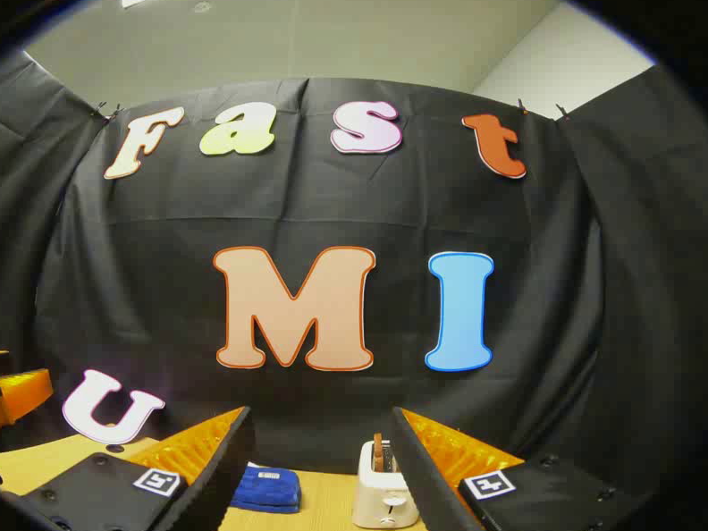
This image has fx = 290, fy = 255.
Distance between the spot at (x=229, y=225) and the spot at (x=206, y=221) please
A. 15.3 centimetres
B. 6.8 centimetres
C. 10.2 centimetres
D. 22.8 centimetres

B

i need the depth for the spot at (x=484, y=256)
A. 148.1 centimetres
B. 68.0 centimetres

B

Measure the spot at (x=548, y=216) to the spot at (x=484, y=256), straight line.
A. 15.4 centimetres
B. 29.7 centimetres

B

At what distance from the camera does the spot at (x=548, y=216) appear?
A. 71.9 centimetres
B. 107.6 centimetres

A

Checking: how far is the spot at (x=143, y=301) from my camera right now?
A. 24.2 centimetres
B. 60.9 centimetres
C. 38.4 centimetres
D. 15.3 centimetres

B

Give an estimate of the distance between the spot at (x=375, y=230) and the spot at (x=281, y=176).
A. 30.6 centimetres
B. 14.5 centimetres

A

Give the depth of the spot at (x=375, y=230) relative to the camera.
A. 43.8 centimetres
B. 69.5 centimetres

B

